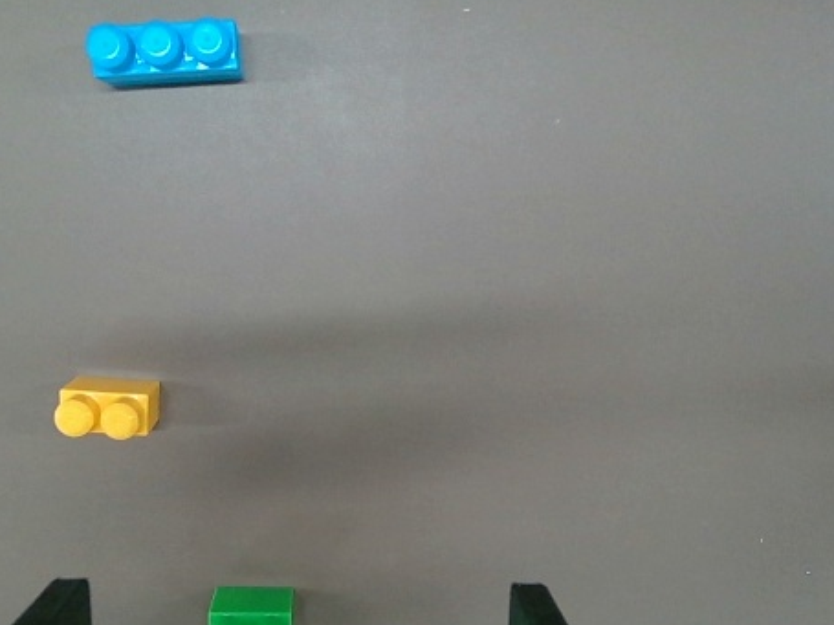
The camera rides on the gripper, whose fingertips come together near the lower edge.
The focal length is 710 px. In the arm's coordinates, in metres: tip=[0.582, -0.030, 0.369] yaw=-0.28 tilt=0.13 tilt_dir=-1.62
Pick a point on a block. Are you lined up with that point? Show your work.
Block: at (198, 52)
Where the gripper would land: (319, 309)
Offset right in the image ≈ -0.070 m
Offset up in the image ≈ 0.176 m
Image right, in the arm's axes = (cos(yaw), sin(yaw)) = (cos(-0.28), sin(-0.28)) = (0.961, -0.276)
Image up, in the arm's axes = (-sin(yaw), cos(yaw)) = (0.276, 0.961)
Move = offset right * image right + offset up * image up = -0.070 * (0.961, -0.276) + 0.176 * (0.276, 0.961) = (-0.019, 0.188) m
Target = tip + move = (0.582, -0.030) + (-0.019, 0.188) = (0.563, 0.158) m
Length of the move = sqrt((-0.019)^2 + 0.188^2) = 0.189 m
Lined up (within 0.02 m)? 0.189 >= 0.02, so no
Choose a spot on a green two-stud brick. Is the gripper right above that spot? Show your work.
Green two-stud brick: at (246, 616)
Where the gripper would land: (319, 309)
Offset right in the image ≈ -0.062 m
Offset up in the image ≈ -0.227 m
Image right, in the arm's axes = (cos(yaw), sin(yaw)) = (cos(-0.28), sin(-0.28)) = (0.961, -0.276)
Image up, in the arm's axes = (-sin(yaw), cos(yaw)) = (0.276, 0.961)
Move = offset right * image right + offset up * image up = -0.062 * (0.961, -0.276) + (-0.227) * (0.276, 0.961) = (-0.122, -0.201) m
Target = tip + move = (0.582, -0.030) + (-0.122, -0.201) = (0.460, -0.231) m
Length of the move = sqrt((-0.122)^2 + (-0.201)^2) = 0.235 m
Lined up (within 0.02 m)? 0.235 >= 0.02, so no
